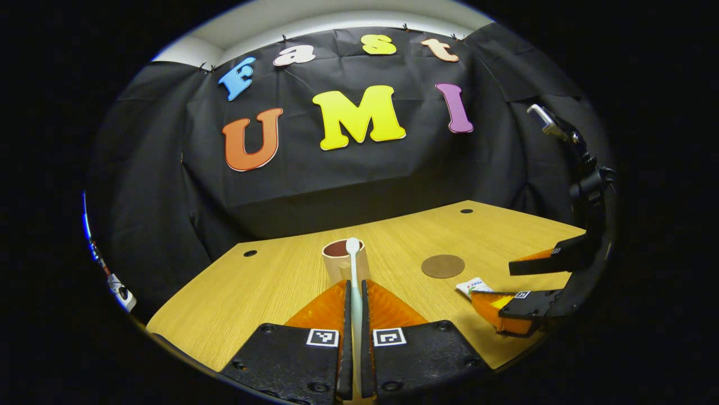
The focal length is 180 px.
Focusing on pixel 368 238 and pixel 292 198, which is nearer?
pixel 368 238

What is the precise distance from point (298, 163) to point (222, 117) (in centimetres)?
52.1

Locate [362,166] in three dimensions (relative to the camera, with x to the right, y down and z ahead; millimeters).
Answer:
(21, -172, 629)

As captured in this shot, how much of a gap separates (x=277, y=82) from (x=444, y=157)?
32.05 inches

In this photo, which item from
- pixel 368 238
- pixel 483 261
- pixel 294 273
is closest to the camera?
pixel 483 261

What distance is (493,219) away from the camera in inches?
17.65

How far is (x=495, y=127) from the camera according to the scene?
0.544 metres

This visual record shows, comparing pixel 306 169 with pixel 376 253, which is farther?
pixel 306 169

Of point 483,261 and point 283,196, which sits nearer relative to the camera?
point 483,261

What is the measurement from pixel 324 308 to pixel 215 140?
2.925 feet

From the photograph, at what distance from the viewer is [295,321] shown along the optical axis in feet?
0.256

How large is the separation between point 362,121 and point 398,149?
0.604 feet

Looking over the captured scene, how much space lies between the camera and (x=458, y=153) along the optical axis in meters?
0.628

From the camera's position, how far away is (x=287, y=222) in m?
0.657

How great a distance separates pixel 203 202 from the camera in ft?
2.012

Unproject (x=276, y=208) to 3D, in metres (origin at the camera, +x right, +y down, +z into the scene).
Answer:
(-0.311, 0.002, 0.643)

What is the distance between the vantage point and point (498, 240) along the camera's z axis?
0.330 metres

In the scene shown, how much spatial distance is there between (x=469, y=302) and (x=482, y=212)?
0.452 meters

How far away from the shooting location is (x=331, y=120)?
601mm

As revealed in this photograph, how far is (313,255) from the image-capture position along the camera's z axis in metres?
0.462

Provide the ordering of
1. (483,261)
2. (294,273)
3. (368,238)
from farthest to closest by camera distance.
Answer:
(368,238) → (294,273) → (483,261)

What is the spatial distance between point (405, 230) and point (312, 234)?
0.332m

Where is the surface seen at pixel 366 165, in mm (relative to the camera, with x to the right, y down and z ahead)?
(35, -177, 628)
